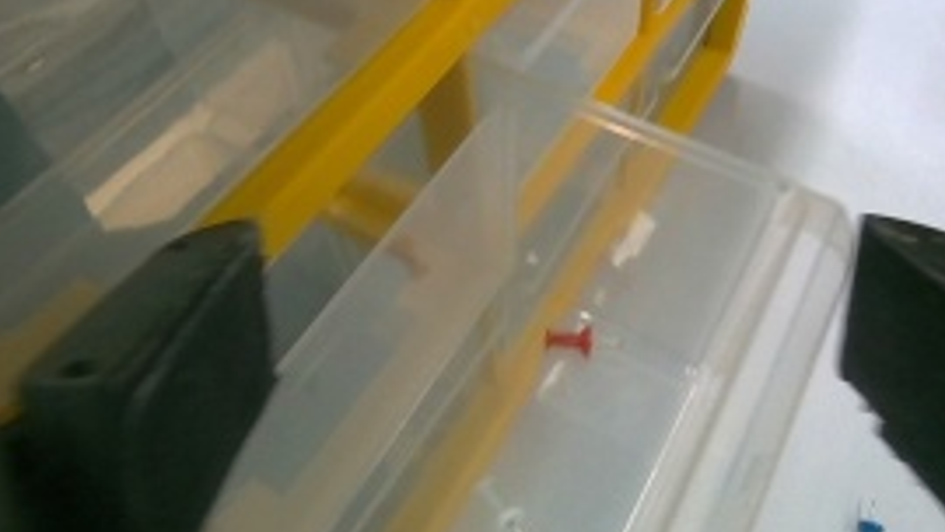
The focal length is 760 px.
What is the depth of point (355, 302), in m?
0.14
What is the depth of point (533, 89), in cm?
17.0
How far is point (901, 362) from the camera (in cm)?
8.4
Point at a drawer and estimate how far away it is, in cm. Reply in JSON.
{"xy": [491, 481], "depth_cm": 30.7}
